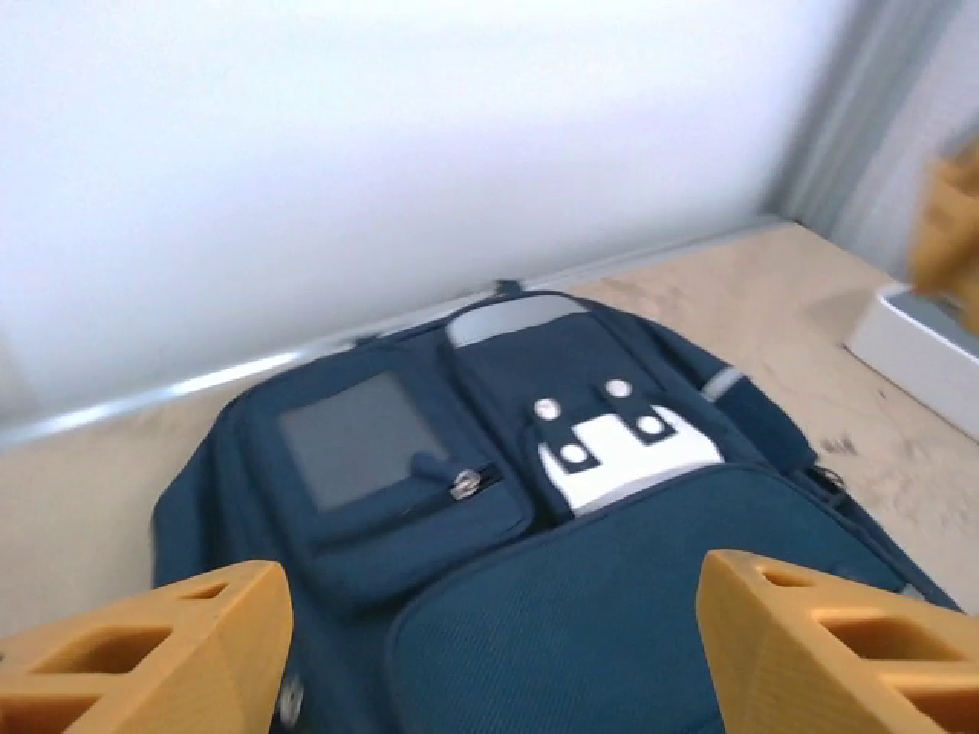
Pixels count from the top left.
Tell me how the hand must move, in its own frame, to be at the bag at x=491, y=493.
0.2 centimeters right; 13.1 centimeters down; 18.8 centimeters forward.

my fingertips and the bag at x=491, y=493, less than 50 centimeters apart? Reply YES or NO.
YES.

